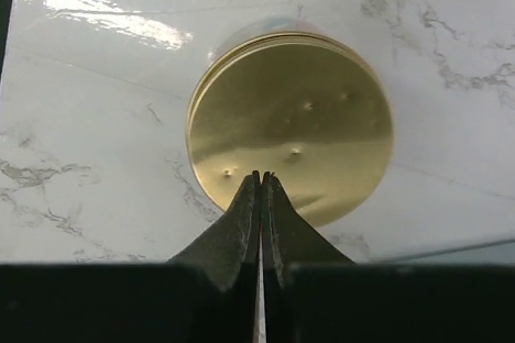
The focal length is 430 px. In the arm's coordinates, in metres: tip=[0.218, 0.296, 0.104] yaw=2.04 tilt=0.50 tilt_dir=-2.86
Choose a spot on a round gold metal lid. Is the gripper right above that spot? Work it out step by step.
Round gold metal lid: pixel (289, 104)
Where the gripper would land: (256, 159)
Offset right in the picture ~ 0.012 m
Offset up in the picture ~ 0.022 m
Picture right, in the arm's axes = (cos(yaw), sin(yaw)) = (cos(2.04), sin(2.04)) = (-0.452, 0.892)
Picture up, in the arm's axes = (-sin(yaw), cos(yaw)) = (-0.892, -0.452)
Move = offset right * picture right + offset up * picture up = 0.012 * (-0.452, 0.892) + 0.022 * (-0.892, -0.452) = (-0.025, 0.001) m
Goal = tip + move = (0.218, 0.296) + (-0.025, 0.001) = (0.193, 0.297) m
Length of the move = sqrt((-0.025)**2 + 0.001**2) = 0.025 m
Lined up (within 0.02 m)? 0.025 >= 0.02, so no
